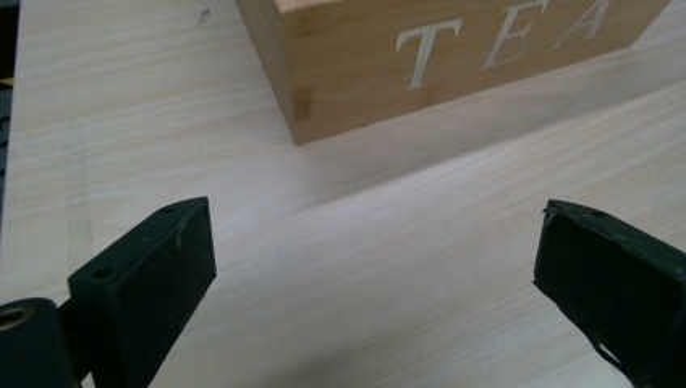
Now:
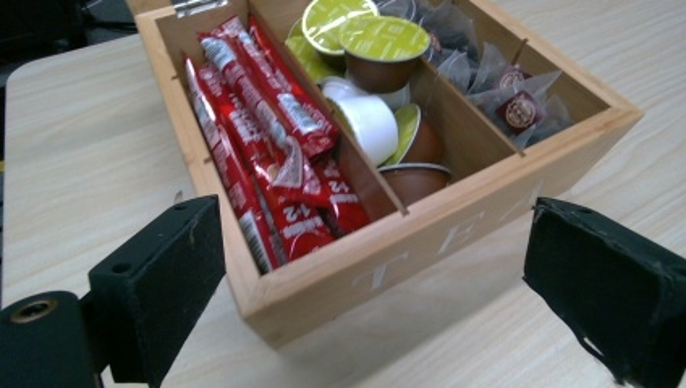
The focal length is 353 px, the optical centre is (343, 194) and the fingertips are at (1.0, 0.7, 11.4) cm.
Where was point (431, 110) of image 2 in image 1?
out of view
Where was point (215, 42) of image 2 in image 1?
out of view
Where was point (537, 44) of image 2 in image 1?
out of view
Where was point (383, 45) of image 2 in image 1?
out of view
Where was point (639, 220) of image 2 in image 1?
out of view
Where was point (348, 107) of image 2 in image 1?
out of view
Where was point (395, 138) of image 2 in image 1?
out of view
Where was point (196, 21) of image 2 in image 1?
out of view
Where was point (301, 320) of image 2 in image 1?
[333, 94]
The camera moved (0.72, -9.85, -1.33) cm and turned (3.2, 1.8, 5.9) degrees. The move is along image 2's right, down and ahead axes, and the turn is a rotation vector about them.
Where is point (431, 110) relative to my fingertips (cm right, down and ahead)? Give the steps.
In image 1: out of view, so can't triangulate
Estimated depth ≈ 22.7 cm
Right of the camera = (x - centre x) · depth / focal length = (431 - 343) · 22.7 / 353 = 5.7 cm
Down from the camera = (y - centre y) · depth / focal length = (110 - 194) · 22.7 / 353 = -5.4 cm
From the fingertips = (right, down, depth) - fingertips = (5.7, -5.4, 22.7) - (1.0, 0.7, 11.4) = (4.7, -6.1, 11.3) cm
Between the fingers? no
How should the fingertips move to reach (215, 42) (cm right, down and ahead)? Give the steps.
In image 1: out of view, so can't triangulate
Estimated depth ≈ 21.4 cm
Right of the camera = (x - centre x) · depth / focal length = (215 - 343) · 21.4 / 353 = -7.8 cm
Down from the camera = (y - centre y) · depth / focal length = (42 - 194) · 21.4 / 353 = -9.2 cm
From the fingertips = (right, down, depth) - fingertips = (-7.8, -9.2, 21.4) - (1.0, 0.7, 11.4) = (-8.8, -9.9, 10.0) cm
Between the fingers? no
